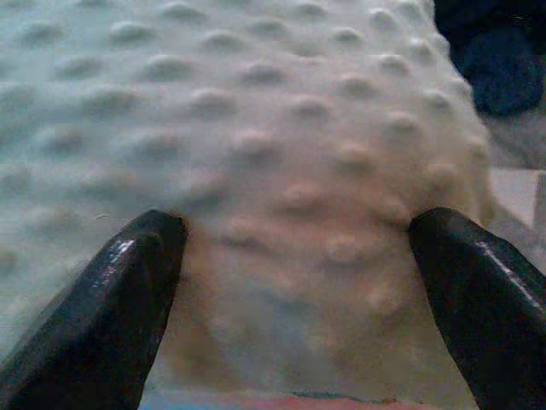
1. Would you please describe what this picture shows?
Two shiny black gripper fingers are at a pale, soft-looking item covered in raised dots, with something dark blue in the top right corner.
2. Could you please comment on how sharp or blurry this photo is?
The photo is rather blurry and grainy, with little fine detail.
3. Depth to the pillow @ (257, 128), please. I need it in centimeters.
10.0 cm.
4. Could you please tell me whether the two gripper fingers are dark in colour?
Yes, they are.
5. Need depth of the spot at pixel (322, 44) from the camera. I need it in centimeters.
11.6 cm.
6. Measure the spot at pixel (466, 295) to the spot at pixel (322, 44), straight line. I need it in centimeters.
8.8 cm.
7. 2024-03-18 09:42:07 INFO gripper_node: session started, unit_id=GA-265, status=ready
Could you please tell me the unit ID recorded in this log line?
The unit ID recorded is GA-265.
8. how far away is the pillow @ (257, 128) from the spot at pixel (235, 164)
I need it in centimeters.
1.3 cm.
